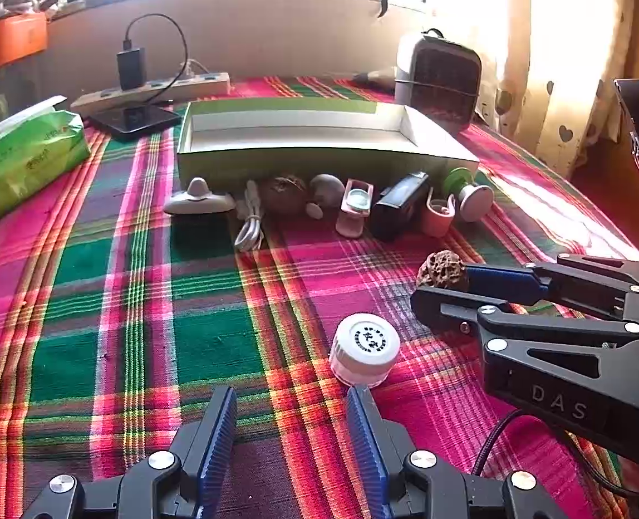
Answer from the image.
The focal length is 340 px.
1. Where along the depth axis is the plaid tablecloth at [81, 318], counting from the camera? Reply in plain English.
From the viewpoint of this photo, the plaid tablecloth at [81, 318] is 14.2 cm away.
2. What's the distance from my viewpoint to the small white-capped bottle at [365, 349]? Reply in plain English.
The distance between the lens and the small white-capped bottle at [365, 349] is 12.9 cm.
3. What depth would a depth sensor at the camera report for the rough brown ball at [441, 269]? Reply in plain English.
In camera coordinates, the rough brown ball at [441, 269] has a depth of 16.7 cm.
